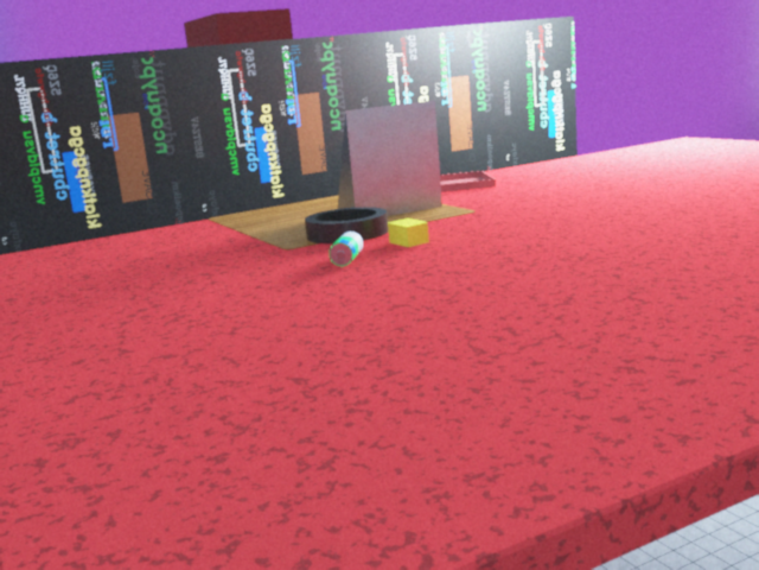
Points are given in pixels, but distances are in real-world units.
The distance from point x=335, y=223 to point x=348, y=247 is 11 cm.
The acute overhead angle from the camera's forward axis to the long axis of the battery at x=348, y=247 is 12 deg.
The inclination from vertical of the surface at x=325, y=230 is 0 deg.
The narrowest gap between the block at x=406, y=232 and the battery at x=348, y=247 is 5 cm.
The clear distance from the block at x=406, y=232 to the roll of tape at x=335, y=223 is 3 cm.
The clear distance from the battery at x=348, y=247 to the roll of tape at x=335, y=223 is 6 cm.
